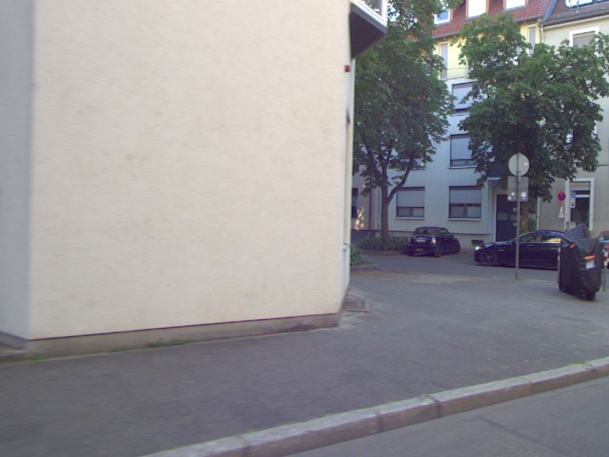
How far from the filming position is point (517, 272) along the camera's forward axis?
50.2 ft

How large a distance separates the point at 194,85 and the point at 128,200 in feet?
4.63

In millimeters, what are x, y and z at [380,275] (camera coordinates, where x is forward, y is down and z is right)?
(13560, 1218, 2042)

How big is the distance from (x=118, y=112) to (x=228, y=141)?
115 centimetres

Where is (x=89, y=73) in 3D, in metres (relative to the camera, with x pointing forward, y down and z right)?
(5.45, -1.49, -2.12)

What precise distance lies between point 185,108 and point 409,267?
12.0 m

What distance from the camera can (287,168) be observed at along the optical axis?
252 inches

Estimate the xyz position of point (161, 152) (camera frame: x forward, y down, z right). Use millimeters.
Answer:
(5750, -780, -1508)

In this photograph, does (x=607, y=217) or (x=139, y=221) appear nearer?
(x=139, y=221)

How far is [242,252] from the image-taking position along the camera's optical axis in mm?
6215

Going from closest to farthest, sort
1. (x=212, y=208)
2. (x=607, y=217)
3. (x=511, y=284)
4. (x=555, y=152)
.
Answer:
(x=212, y=208), (x=511, y=284), (x=555, y=152), (x=607, y=217)

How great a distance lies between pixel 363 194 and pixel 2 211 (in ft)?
95.3

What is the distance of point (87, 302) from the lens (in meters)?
5.47

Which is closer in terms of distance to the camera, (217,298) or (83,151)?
(83,151)

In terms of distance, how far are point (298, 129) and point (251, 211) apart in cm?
119

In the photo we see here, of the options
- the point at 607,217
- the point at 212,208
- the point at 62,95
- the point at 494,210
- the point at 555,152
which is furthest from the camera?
the point at 494,210

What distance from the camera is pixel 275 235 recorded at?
639 cm

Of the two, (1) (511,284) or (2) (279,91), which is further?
(1) (511,284)

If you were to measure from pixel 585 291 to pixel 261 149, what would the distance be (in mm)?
7338

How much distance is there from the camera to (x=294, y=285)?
650 centimetres

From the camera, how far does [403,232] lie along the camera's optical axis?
28.2 m

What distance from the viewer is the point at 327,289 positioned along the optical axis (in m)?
6.71

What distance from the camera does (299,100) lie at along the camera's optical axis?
255 inches
